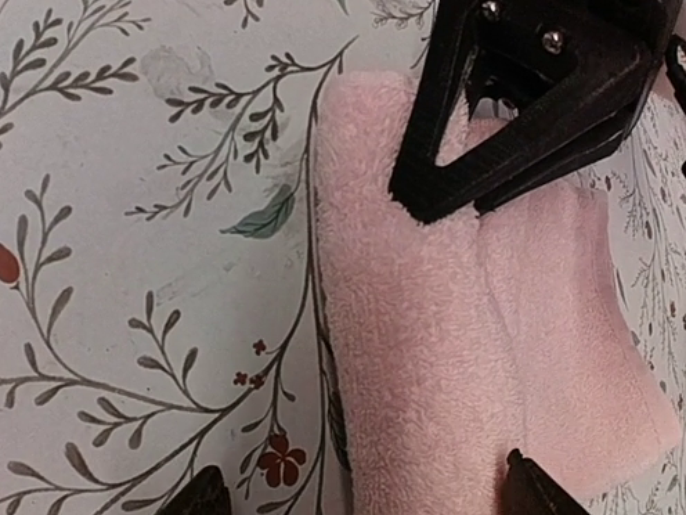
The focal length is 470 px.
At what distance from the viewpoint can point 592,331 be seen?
0.194m

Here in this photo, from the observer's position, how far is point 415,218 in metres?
0.125

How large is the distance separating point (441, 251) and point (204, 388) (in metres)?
0.073

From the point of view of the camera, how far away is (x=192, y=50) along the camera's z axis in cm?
13.3

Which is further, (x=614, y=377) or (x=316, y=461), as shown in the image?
(x=614, y=377)

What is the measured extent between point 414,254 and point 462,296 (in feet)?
0.055

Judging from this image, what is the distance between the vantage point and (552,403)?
175mm

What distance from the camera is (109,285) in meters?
0.109

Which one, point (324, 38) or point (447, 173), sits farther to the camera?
point (324, 38)

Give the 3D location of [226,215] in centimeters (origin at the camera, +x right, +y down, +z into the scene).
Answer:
(-3.3, -1.2, 13.1)

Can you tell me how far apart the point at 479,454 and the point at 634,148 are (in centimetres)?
33.6

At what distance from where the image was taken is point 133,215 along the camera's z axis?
0.380 feet

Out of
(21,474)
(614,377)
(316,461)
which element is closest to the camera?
(21,474)

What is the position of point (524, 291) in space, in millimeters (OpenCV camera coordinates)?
(74, 14, 182)

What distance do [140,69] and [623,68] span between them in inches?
5.25

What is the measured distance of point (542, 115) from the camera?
0.111 m

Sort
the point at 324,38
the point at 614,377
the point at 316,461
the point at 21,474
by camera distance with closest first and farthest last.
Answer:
1. the point at 21,474
2. the point at 316,461
3. the point at 324,38
4. the point at 614,377

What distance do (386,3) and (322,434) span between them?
17.4cm

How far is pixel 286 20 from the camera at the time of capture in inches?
6.10

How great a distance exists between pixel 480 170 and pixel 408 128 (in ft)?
0.081

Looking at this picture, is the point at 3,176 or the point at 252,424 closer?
the point at 3,176

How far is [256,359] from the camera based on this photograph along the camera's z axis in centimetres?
12.8

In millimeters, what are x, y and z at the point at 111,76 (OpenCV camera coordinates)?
(-66, -51, 117)
